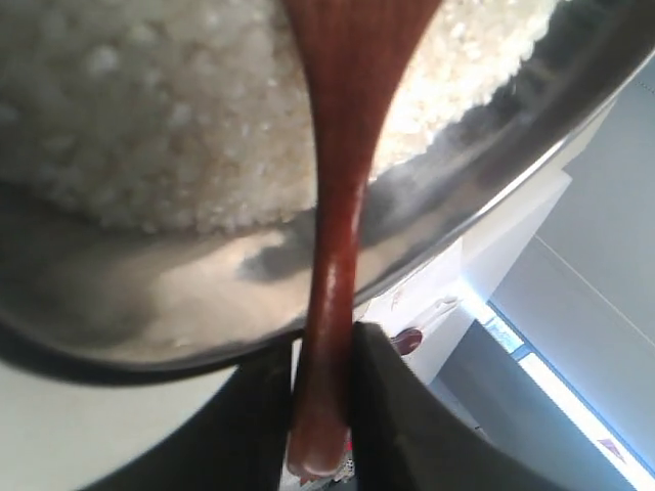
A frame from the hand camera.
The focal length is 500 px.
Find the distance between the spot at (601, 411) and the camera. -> 204.5 centimetres
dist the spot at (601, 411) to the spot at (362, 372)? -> 235.3 centimetres
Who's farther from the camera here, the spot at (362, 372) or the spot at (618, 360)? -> the spot at (618, 360)
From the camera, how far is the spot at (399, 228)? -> 13.3 centimetres
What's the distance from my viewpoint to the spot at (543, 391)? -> 230.2 centimetres
